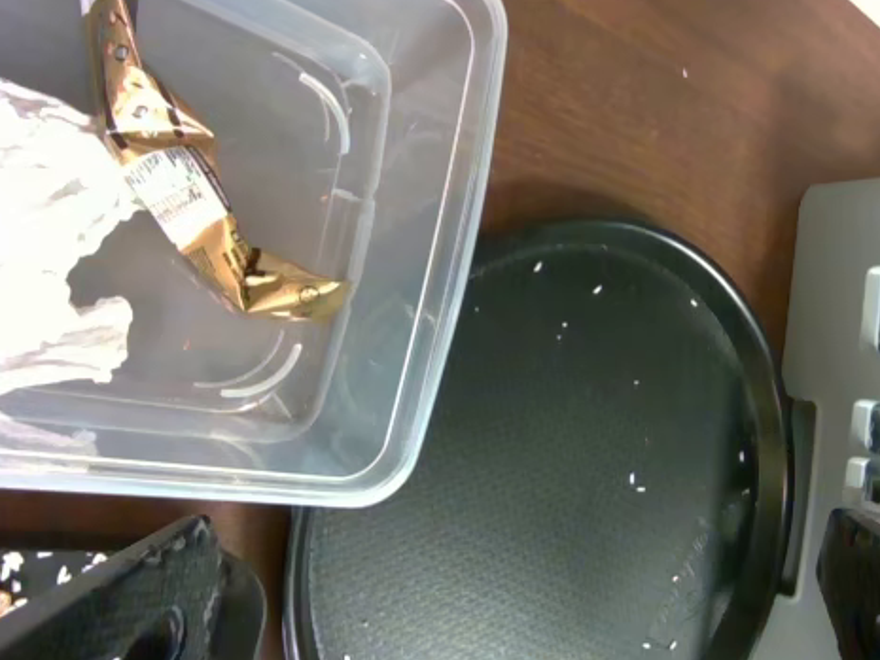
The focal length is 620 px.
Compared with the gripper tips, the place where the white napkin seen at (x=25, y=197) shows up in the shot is higher.
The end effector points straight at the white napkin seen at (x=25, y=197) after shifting 6.5 inches to the left and 0.9 inches up.
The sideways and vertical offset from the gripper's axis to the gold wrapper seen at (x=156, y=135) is 5.1 inches to the left and 1.5 inches up.
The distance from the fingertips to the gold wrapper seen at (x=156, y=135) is 8.1 inches.
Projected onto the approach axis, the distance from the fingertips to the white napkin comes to 5.1 inches.
